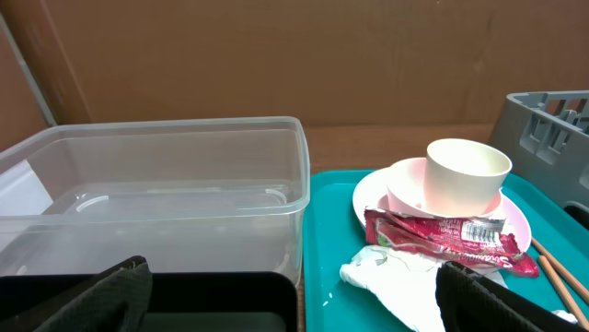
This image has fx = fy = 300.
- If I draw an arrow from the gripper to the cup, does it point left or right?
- Right
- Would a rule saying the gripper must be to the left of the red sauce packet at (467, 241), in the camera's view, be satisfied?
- Yes
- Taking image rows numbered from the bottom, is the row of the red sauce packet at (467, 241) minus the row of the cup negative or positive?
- Negative
